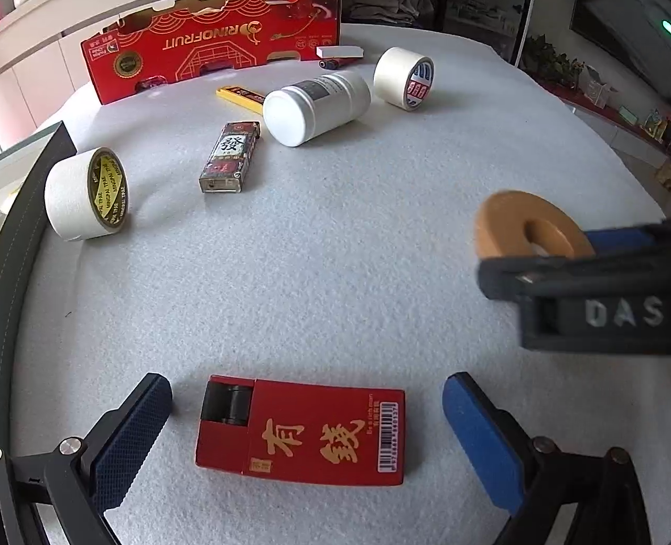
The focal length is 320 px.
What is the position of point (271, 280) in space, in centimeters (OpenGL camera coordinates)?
(-2.8, -0.3, -13.8)

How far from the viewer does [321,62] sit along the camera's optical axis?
0.298 metres

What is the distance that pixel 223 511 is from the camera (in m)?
0.081

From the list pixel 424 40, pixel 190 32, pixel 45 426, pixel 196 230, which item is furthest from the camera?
pixel 424 40

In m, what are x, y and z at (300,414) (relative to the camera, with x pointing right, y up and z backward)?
(-0.011, -0.046, -0.096)

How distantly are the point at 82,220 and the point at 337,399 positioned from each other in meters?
0.143

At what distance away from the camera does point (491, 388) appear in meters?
0.115

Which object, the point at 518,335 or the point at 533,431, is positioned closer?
the point at 533,431

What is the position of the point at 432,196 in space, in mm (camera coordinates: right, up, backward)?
(57, 45, -180)

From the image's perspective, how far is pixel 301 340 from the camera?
122mm

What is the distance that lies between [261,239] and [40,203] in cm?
16.2

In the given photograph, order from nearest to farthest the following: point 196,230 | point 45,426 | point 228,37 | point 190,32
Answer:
1. point 45,426
2. point 196,230
3. point 190,32
4. point 228,37

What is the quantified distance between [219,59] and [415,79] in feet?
0.698

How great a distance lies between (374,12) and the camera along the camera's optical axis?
0.818 m

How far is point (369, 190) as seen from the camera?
178 mm

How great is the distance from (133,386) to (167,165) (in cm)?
14.8

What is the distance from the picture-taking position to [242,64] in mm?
300

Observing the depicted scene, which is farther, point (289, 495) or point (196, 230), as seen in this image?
point (196, 230)

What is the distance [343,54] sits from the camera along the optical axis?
30.3cm

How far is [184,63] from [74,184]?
0.251 metres

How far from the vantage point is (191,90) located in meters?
0.268

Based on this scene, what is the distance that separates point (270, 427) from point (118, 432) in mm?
48
